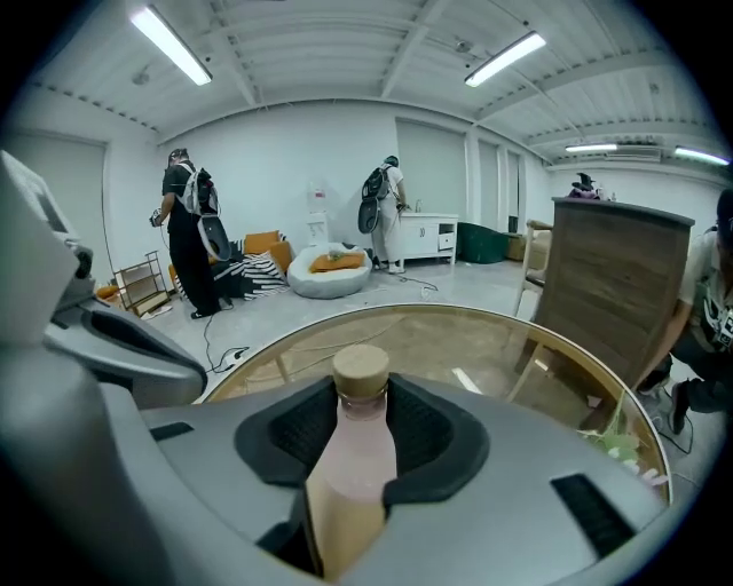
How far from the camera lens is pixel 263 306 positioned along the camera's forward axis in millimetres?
1548

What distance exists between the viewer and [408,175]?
2524 millimetres

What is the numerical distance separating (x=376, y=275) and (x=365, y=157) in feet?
5.949

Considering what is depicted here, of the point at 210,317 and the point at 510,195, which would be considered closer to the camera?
the point at 210,317

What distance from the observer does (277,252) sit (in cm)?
199.9

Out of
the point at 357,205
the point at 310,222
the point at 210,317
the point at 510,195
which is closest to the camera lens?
the point at 210,317

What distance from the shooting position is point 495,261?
8.648 ft

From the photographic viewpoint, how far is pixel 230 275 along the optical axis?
5.819ft

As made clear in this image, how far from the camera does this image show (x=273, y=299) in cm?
168.6

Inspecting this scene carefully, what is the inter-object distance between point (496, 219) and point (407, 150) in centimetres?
246.6

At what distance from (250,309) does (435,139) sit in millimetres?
3840

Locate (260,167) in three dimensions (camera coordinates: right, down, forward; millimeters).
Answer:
(-1516, -1771, 1985)

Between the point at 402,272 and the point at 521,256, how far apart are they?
8.202 feet

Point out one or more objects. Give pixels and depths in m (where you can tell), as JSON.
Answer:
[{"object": "beanbag", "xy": [326, 269], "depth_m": 1.703}, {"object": "round table", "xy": [457, 354]}, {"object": "tall wooden cabinet", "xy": [613, 298]}, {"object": "small container", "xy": [357, 459]}]

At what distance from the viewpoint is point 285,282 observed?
1.982 meters

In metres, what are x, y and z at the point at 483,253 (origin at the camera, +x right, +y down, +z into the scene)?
(1.980, -0.599, 2.527)

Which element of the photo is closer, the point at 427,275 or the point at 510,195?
the point at 427,275

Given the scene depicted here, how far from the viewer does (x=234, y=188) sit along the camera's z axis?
198.8 cm
